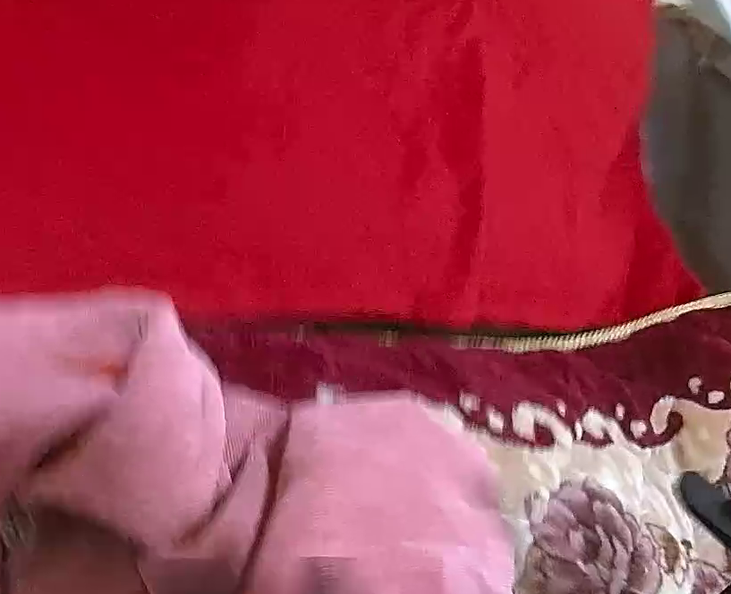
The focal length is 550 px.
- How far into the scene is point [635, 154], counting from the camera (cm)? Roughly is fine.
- 55 centimeters
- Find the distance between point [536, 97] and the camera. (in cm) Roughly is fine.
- 43 centimeters
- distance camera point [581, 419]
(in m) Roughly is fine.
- 0.39 meters
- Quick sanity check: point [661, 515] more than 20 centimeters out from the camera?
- Yep
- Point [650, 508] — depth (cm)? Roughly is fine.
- 34 centimeters
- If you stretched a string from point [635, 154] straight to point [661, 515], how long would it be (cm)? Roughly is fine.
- 38 centimeters
